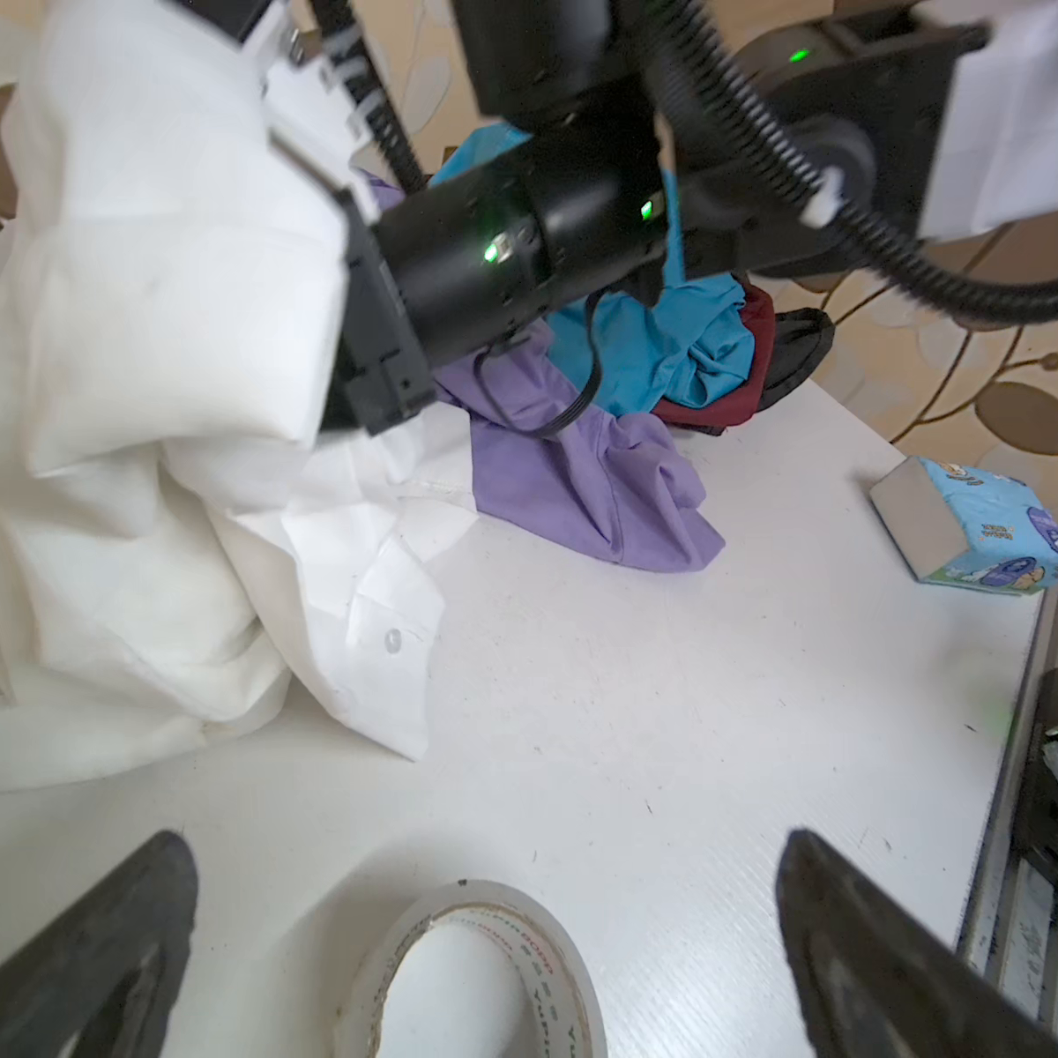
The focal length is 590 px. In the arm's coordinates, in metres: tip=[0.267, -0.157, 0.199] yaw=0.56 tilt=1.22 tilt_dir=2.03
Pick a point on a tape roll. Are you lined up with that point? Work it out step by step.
Tape roll: at (494, 909)
Spot straight below the gripper: (356, 995)
Error right in the image ≈ 0.047 m
Error up in the image ≈ 0.025 m
Image right, in the arm's axes = (cos(yaw), sin(yaw)) = (cos(0.56), sin(0.56)) = (0.847, 0.531)
Image up, in the arm's axes = (-sin(yaw), cos(yaw)) = (-0.531, 0.847)
Move = error right · image right + error up · image up = 0.047 · (0.847, 0.531) + 0.025 · (-0.531, 0.847) = (0.027, 0.046) m
New position = tip + move = (0.267, -0.157) + (0.027, 0.046) = (0.294, -0.111) m
Distance to move = √(0.027² + 0.046²) = 0.053 m
Lined up (within 0.02 m)? 0.053 ≥ 0.02, so no
